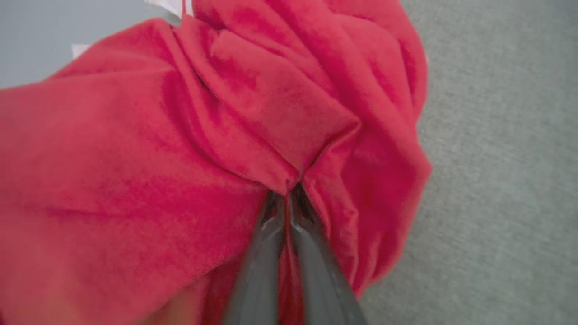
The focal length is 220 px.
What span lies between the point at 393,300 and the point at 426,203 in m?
0.041

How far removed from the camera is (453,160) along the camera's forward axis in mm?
97

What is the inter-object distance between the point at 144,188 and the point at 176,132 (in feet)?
0.092

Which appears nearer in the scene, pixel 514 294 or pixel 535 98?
pixel 514 294

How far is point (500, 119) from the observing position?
100 millimetres

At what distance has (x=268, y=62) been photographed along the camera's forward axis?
95 mm

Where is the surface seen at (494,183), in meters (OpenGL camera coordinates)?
(0.088, -0.012, -0.091)

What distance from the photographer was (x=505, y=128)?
0.324ft

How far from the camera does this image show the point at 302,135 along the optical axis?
0.095 m

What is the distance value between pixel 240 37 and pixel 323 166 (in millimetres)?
73

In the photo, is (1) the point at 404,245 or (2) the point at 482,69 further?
(2) the point at 482,69

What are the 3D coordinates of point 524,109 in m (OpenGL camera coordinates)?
(0.113, 0.022, -0.101)

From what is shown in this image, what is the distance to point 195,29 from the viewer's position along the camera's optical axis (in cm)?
11.4

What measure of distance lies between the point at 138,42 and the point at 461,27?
0.576 feet

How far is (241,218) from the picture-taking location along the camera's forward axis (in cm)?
9.4

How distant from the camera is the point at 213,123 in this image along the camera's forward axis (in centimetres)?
10.3

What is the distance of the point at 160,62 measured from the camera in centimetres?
11.0

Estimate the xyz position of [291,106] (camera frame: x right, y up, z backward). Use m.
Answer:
(0.001, 0.020, -0.090)

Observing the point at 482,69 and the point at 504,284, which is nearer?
the point at 504,284

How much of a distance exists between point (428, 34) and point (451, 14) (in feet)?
0.075

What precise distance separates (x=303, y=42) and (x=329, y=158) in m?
0.055
